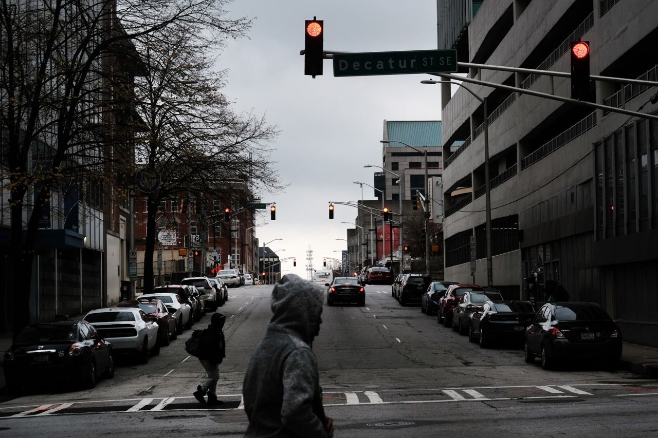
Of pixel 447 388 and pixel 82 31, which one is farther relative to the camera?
pixel 82 31

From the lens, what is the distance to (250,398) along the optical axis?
449 centimetres

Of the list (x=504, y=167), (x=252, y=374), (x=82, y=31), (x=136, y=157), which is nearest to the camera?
(x=252, y=374)

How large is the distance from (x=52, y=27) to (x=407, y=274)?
29381 millimetres

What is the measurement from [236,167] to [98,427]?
77.0 ft

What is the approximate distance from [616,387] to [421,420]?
5.58 meters

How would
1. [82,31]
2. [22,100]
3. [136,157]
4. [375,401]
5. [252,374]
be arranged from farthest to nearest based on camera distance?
1. [136,157]
2. [82,31]
3. [22,100]
4. [375,401]
5. [252,374]

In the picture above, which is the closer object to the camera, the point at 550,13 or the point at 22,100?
the point at 22,100

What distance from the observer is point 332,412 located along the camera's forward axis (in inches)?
514

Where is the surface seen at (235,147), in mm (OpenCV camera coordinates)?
(-3889, -3000, 34875)

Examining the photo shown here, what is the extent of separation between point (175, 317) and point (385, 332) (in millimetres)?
7757

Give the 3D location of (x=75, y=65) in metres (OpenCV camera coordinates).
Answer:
(-6.45, -3.92, 21.33)

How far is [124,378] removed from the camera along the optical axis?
65.2ft

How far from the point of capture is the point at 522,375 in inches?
728

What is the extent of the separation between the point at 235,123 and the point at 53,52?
10.8 meters

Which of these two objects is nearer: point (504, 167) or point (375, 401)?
point (375, 401)

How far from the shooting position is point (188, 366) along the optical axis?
73.0 ft

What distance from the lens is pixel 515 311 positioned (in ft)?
84.0

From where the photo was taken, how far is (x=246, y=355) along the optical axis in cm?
2489

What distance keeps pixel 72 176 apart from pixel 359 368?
29.0ft

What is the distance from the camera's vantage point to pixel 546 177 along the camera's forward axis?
37500mm

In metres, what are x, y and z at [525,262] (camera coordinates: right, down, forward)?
(9.69, 2.16, 41.34)

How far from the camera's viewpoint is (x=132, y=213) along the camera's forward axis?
38.4 meters
